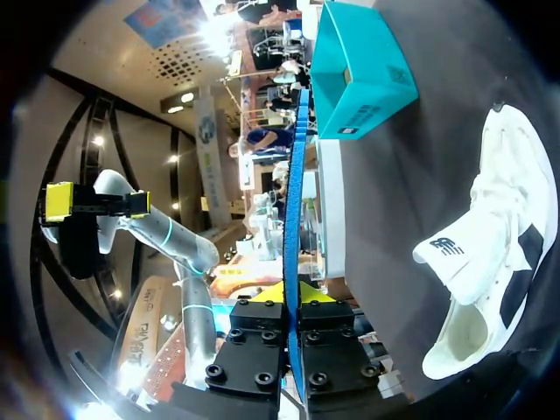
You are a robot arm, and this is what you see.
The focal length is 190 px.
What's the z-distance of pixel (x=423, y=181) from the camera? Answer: 28 cm
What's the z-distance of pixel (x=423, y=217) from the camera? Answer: 29 cm
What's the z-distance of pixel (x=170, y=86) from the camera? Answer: 408 cm
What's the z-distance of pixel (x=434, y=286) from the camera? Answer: 25 cm
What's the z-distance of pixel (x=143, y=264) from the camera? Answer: 461 cm
